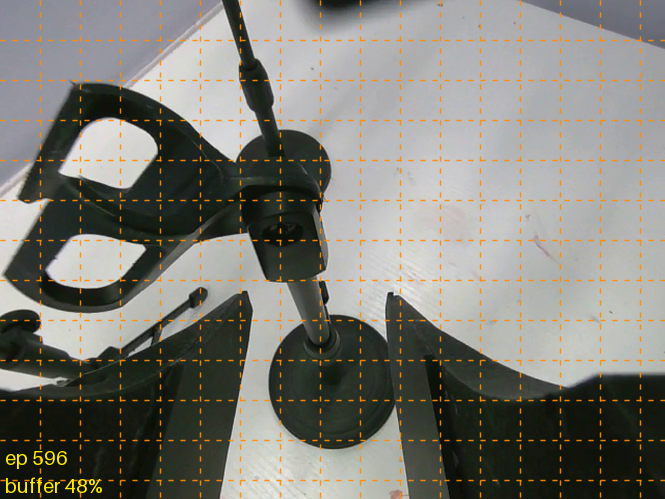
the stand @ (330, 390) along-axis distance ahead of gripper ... 55 mm
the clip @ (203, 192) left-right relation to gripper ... left
